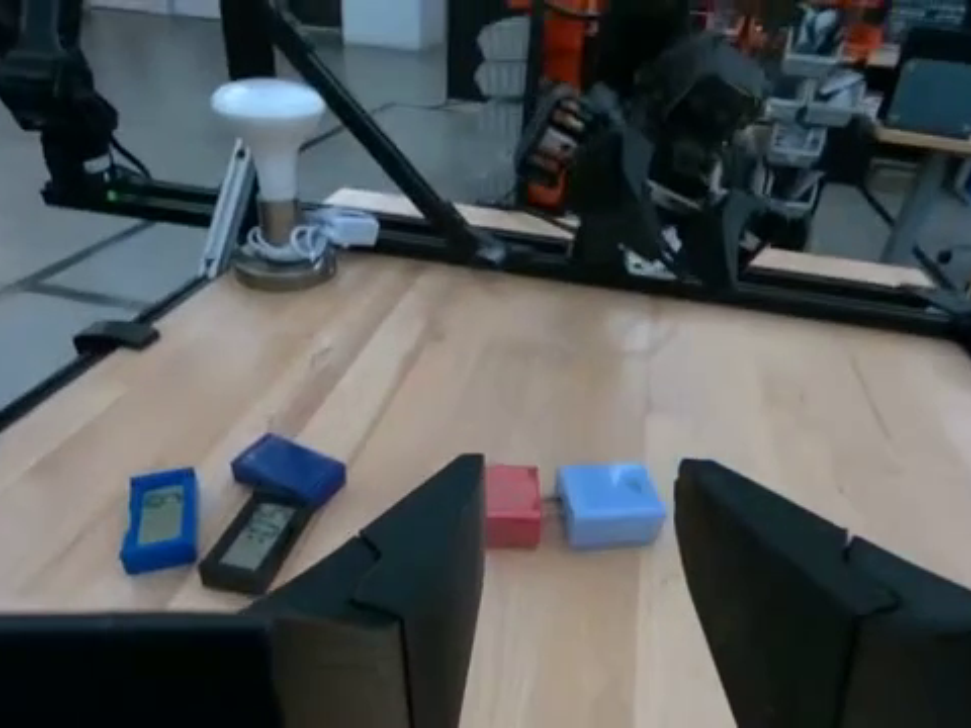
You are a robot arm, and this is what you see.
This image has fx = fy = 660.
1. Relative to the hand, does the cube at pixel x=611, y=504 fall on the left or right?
Right
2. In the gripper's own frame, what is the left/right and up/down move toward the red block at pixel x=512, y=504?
Left 1.3 cm; down 14.6 cm
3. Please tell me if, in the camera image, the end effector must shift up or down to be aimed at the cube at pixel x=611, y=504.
Down
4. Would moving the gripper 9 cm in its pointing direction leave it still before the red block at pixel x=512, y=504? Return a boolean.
True
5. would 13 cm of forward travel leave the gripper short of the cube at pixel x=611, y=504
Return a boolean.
True
